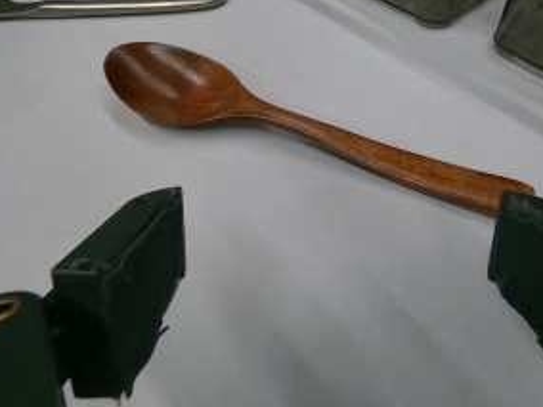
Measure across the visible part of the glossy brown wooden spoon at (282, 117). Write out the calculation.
Physical span: about 17.7 cm
Edges: (105, 67), (532, 188)
Span in the image = sqrt((532 - 105)^2 + (188 - 67)^2) = 444 px
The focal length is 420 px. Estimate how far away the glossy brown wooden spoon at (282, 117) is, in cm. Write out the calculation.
Depth = focal length * physical span / span in the image = 420 * 17.7 / 444 = 16.7 cm
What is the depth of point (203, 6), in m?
0.24
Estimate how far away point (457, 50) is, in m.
0.20
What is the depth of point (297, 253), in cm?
14.2
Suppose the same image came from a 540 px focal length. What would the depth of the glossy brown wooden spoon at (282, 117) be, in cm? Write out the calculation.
Depth = focal length * physical span / span in the image = 540 * 17.7 / 444 = 21.5 cm
